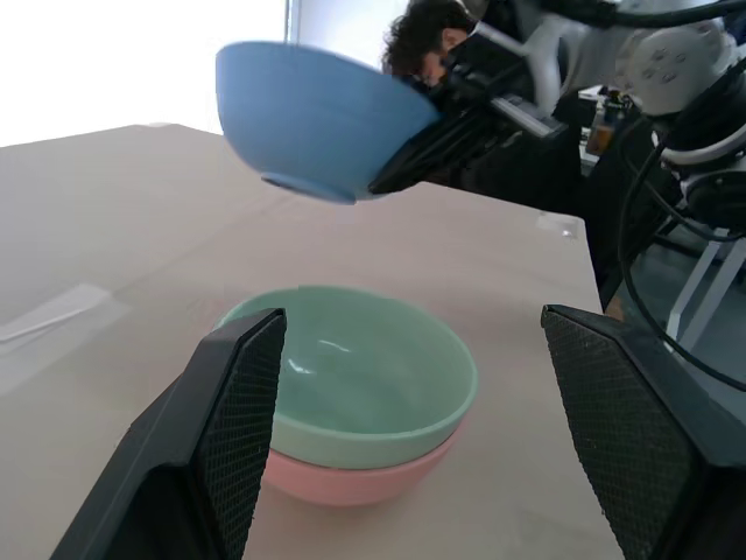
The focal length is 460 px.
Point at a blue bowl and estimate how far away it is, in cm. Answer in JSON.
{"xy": [315, 119], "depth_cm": 22.3}
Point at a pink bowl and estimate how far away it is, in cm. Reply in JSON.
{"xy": [309, 483], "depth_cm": 20.0}
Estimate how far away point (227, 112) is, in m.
0.24
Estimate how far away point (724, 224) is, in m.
0.32
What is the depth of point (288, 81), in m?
0.22
